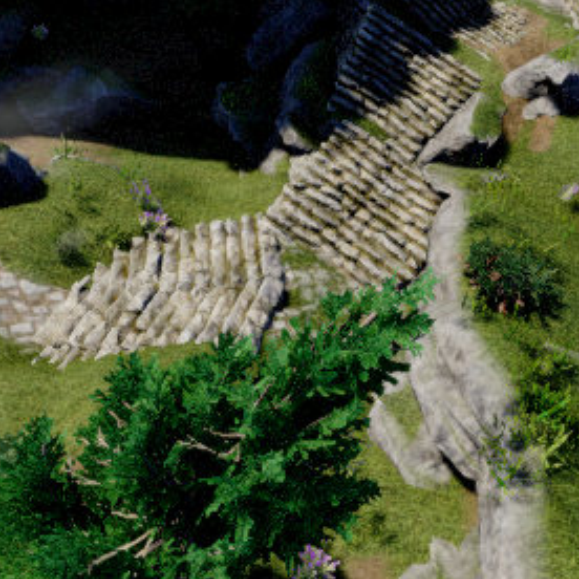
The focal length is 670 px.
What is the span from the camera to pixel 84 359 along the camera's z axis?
13394 millimetres

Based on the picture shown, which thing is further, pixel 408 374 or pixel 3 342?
pixel 3 342

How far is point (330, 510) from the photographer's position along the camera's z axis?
5319 millimetres

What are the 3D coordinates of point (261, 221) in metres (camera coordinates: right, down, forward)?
(-0.55, -1.64, 15.80)

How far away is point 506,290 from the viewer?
12.2m

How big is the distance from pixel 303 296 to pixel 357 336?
10.3m

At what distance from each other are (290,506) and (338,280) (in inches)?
413

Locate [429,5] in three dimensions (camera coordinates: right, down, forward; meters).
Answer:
(4.42, -9.18, 20.10)

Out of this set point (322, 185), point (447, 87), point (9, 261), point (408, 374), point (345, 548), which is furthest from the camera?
point (447, 87)

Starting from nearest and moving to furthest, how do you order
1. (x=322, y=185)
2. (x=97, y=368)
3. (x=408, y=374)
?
(x=408, y=374) < (x=97, y=368) < (x=322, y=185)

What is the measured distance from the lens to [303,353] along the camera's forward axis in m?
4.52

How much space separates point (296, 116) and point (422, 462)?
9.84 meters

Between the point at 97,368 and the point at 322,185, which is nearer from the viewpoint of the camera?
the point at 97,368

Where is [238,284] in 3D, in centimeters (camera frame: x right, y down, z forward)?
(-92, -23, 1452)

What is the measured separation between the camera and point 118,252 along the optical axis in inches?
616

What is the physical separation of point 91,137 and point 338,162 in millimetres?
7565

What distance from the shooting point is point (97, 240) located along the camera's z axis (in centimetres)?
1567

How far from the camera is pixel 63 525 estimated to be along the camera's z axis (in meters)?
6.85

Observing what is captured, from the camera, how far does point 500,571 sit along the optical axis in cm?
880

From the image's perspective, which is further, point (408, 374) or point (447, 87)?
point (447, 87)

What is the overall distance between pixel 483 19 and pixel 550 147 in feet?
19.3

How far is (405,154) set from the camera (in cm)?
1743

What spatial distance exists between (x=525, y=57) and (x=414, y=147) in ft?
17.1
